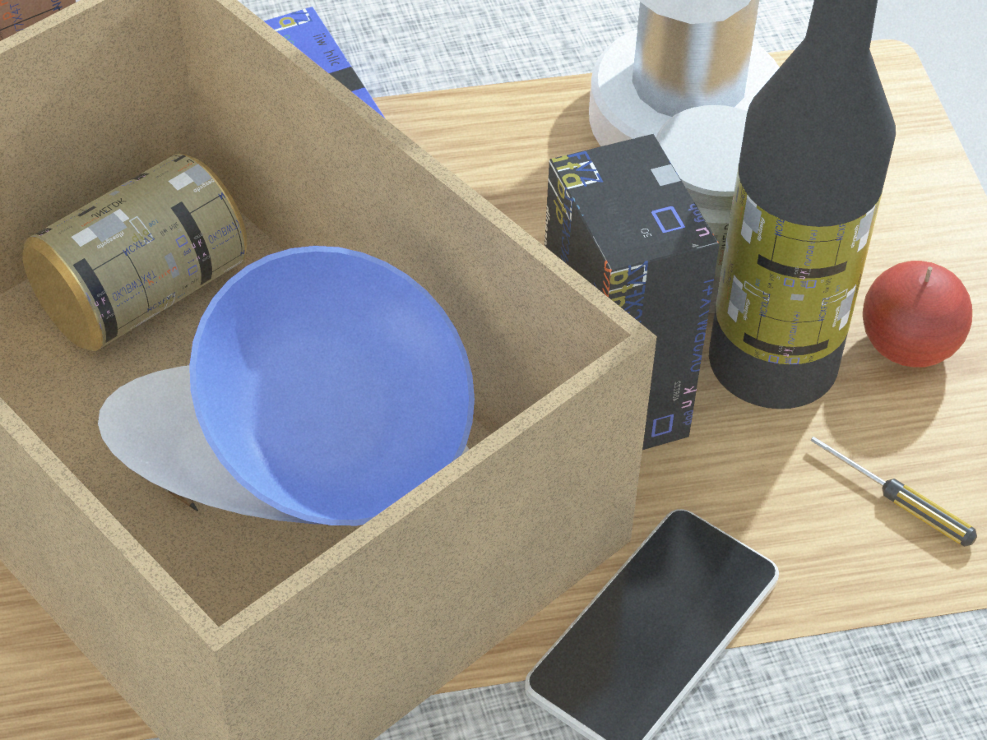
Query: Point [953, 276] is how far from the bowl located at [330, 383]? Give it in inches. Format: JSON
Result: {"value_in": 14.5}
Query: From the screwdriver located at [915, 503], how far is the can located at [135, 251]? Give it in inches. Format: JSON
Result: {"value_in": 17.8}
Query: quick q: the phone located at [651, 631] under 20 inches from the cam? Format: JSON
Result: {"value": false}
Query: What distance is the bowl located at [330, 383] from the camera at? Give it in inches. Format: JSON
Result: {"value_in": 38.9}
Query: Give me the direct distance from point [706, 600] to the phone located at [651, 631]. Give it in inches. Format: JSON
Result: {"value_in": 1.4}
